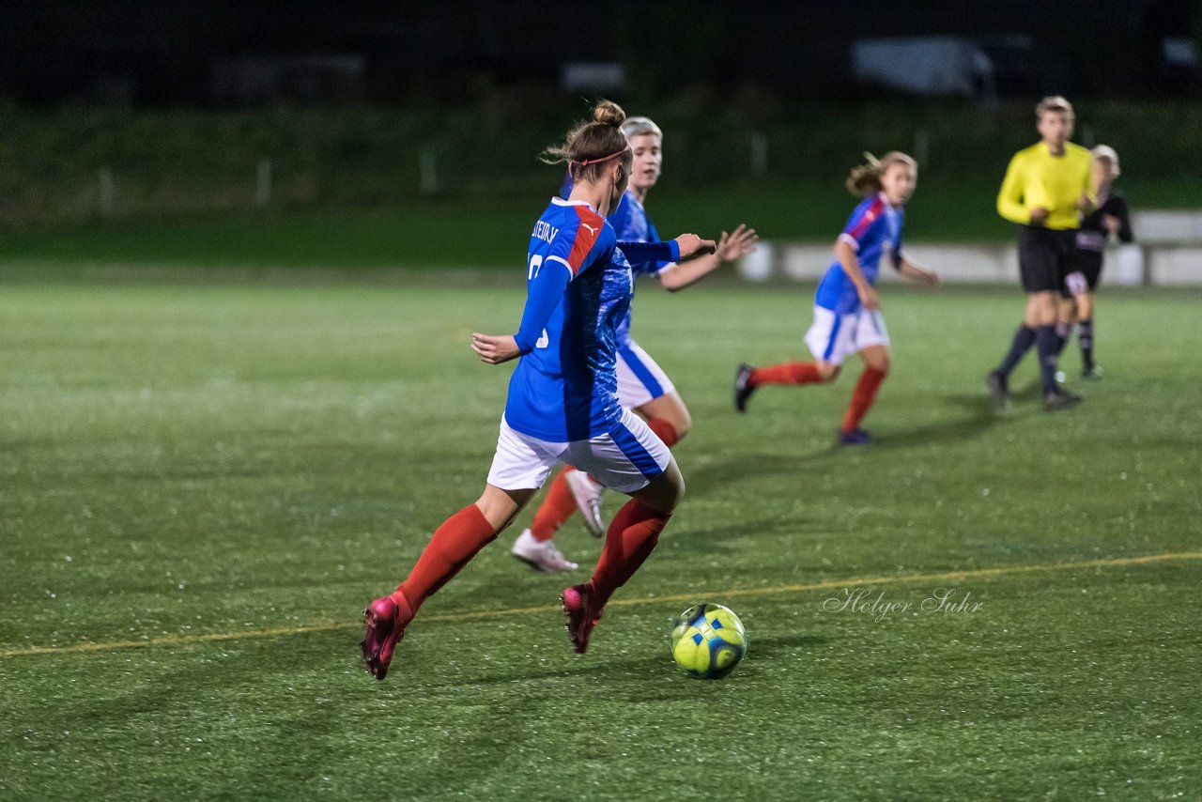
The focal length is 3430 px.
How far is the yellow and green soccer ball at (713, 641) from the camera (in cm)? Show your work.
Edge pixels: (670, 641), (747, 641)
Actual size ≈ 24.1 cm
Size in pixels = 747 − 670 = 77 px
Depth = focal length × actual size ÷ size in pixels = 3430 × 24.1 ÷ 77 = 1073.5 cm
